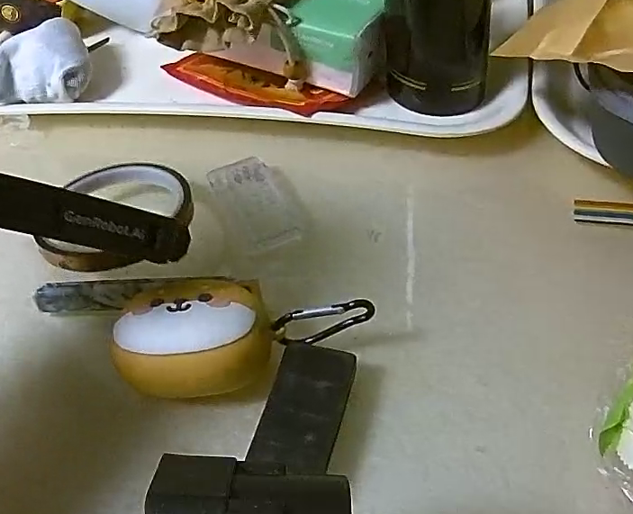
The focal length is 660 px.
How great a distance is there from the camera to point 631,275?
326 mm

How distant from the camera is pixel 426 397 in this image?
288mm

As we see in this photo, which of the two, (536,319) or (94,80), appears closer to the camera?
(536,319)

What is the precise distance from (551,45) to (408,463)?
224 mm

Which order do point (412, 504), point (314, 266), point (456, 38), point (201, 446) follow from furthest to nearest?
point (456, 38)
point (314, 266)
point (201, 446)
point (412, 504)

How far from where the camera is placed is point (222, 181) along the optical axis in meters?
0.385

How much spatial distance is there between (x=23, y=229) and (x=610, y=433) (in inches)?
9.25

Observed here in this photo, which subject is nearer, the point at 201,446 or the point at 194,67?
the point at 201,446

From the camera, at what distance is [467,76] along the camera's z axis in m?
0.395

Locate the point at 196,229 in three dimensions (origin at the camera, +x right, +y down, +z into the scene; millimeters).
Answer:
(-64, -15, 363)

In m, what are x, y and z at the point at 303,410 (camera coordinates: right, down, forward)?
(-0.005, 0.062, 0.270)

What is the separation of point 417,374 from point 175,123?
238 millimetres

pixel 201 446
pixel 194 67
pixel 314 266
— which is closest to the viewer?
pixel 201 446

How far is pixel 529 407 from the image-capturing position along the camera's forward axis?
281 millimetres

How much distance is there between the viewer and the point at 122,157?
0.416 m

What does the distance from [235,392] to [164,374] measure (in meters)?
0.041

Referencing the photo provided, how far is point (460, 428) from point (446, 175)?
6.22 inches

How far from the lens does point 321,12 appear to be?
1.294 feet

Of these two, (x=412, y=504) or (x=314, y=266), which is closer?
(x=412, y=504)

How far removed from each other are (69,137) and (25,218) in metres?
0.230

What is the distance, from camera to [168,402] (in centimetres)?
29.6

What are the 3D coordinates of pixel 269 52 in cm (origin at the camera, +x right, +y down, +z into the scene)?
(-2.7, -13.0, 41.3)

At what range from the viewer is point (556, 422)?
27.5 centimetres
